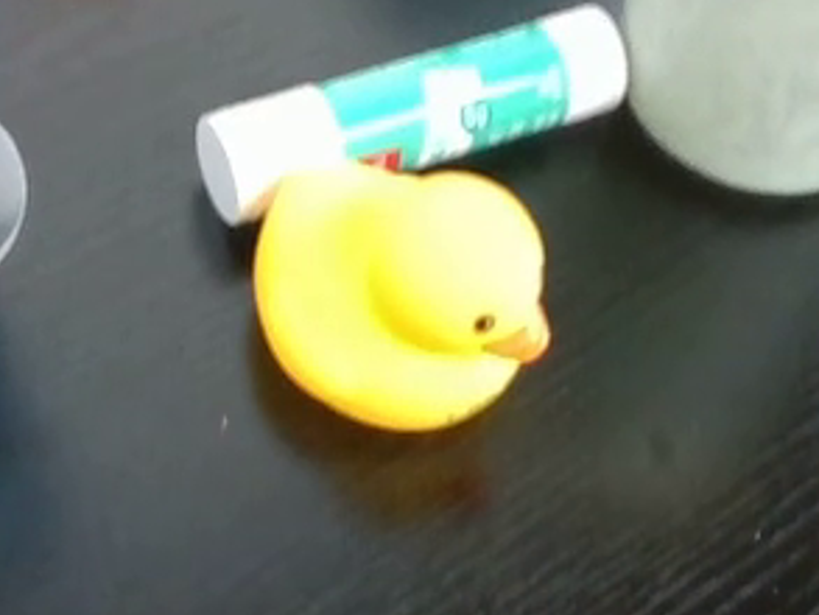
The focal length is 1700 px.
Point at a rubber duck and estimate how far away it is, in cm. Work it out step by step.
Pixel: (395, 283)
Endpoints: (401, 174), (401, 429)
Size in pixels = 429 − 174 = 255 px
Actual size ≈ 4.4 cm
Depth = focal length × actual size ÷ size in pixels = 1700 × 4.4 ÷ 255 = 29.3 cm
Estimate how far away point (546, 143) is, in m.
0.337
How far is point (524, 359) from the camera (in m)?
0.279
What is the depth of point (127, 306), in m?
0.302
